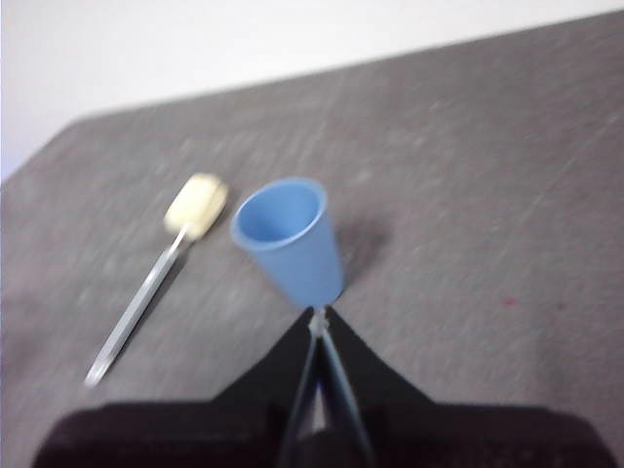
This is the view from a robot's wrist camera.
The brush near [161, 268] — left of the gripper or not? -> yes
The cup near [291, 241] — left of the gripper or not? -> yes
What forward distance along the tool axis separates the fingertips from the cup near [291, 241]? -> 19.4 centimetres along the approach axis.
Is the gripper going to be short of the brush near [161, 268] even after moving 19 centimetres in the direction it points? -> yes
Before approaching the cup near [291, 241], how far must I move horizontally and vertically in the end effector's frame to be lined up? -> Go 2.1 centimetres to the left and 5.4 centimetres down.
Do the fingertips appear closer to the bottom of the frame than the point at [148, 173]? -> Yes.
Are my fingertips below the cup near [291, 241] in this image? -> Yes.
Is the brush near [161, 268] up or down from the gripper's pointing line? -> You'd move down.
